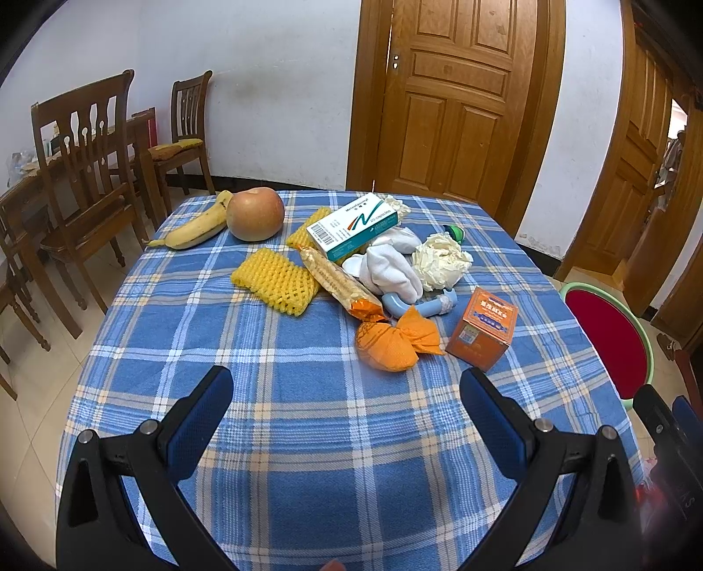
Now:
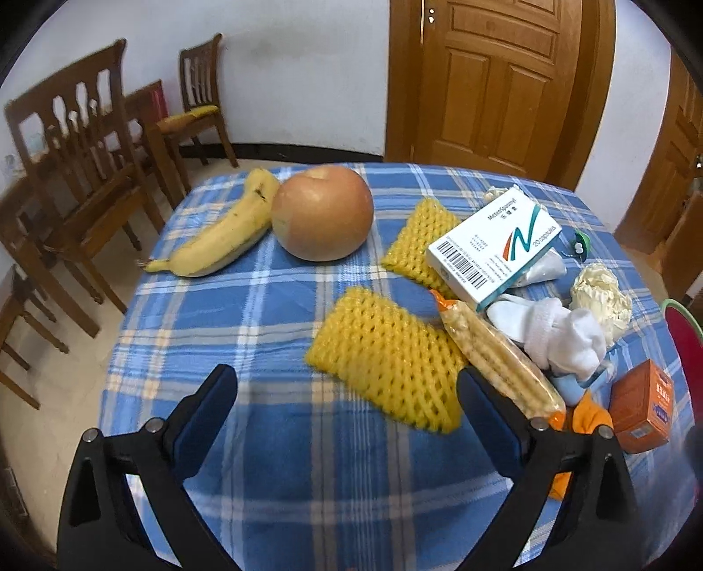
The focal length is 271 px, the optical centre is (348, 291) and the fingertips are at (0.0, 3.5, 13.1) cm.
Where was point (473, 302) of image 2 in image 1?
[324, 252]
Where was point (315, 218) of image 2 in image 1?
[246, 213]
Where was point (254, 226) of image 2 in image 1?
[217, 222]
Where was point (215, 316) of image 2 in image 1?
[188, 267]
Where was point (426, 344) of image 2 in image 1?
[295, 274]
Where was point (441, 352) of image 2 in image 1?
[302, 278]
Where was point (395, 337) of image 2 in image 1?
[276, 269]
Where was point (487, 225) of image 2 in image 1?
[344, 214]
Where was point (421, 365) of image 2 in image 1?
[288, 282]
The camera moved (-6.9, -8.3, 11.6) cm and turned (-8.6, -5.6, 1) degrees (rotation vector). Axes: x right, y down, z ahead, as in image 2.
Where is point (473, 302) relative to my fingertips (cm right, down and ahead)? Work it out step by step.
In image 1: (324, 252)
Lens distortion: too large to triangulate
Depth by eye ≈ 14.1 cm
Right of the camera ≈ 7.1 cm
Down from the camera ≈ 0.7 cm
From the fingertips = (right, down, depth) - fingertips = (7.1, 0.7, 14.1) - (0.0, 3.5, 13.1) = (7.1, -2.8, 1.0) cm
Between the fingers? no
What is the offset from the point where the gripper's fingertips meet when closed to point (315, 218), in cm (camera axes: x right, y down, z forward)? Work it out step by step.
In image 1: (246, 213)
Lens distortion: too large to triangulate
Depth by eye ≈ 15.4 cm
Right of the camera ≈ -1.9 cm
Down from the camera ≈ -4.3 cm
From the fingertips = (right, down, depth) - fingertips = (-1.9, -4.3, 15.4) - (0.0, 3.5, 13.1) = (-1.9, -7.8, 2.3) cm
Between the fingers? no
